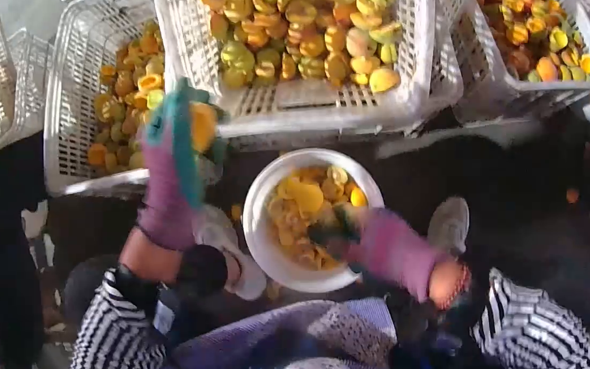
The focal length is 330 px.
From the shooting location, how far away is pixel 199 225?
793mm

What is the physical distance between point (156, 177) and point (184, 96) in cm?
7.8

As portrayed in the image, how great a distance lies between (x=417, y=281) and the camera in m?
0.288

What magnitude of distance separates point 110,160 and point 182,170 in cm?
57.2

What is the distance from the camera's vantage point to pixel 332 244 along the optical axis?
0.329m

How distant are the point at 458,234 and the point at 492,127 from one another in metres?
0.324

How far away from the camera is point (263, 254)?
0.605 meters

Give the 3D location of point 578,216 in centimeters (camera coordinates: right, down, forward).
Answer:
(84.5, 7.7, 71.3)

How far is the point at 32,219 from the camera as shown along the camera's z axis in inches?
34.71

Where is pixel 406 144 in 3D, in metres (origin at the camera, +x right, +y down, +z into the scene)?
(0.285, -0.106, 0.810)

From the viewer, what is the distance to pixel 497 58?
504 millimetres

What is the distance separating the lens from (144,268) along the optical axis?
290 mm

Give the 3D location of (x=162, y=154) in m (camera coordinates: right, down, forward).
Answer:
(-0.121, -0.029, 0.285)

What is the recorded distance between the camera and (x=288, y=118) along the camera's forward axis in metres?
0.480

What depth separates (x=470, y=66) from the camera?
2.054 feet

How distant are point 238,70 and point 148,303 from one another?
0.453m
